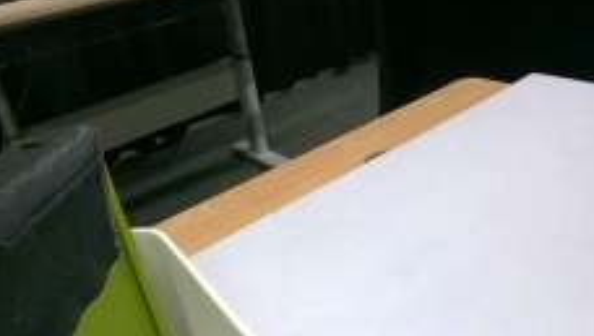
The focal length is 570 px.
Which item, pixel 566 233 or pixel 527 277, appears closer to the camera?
pixel 527 277

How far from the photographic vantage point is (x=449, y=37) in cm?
158.6

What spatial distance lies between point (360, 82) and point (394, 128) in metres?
2.072

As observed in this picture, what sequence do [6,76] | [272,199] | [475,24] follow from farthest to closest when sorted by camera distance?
[6,76], [475,24], [272,199]

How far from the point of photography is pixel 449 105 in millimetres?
680

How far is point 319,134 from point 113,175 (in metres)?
0.788

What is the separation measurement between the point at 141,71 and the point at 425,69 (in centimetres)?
104.9

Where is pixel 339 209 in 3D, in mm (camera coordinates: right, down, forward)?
(37, 35, 469)

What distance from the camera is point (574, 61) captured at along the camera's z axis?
131.7 centimetres

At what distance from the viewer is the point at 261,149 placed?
80.35 inches

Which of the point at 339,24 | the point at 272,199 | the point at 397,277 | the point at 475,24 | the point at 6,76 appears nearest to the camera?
the point at 397,277

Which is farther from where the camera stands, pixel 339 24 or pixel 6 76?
pixel 339 24

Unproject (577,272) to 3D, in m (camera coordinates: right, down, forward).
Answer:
(0.182, 0.068, 0.355)

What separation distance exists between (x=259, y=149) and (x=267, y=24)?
0.717m

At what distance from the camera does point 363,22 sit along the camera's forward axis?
9.193 feet

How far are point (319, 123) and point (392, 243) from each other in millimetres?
1890

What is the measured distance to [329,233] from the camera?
1.443 ft

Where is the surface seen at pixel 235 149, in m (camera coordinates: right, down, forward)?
(-0.225, -0.068, 2.147)

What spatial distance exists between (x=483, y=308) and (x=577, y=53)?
1168 millimetres

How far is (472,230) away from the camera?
1.355 ft

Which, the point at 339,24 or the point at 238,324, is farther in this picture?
the point at 339,24

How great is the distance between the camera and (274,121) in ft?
7.810

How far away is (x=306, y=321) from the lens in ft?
1.168
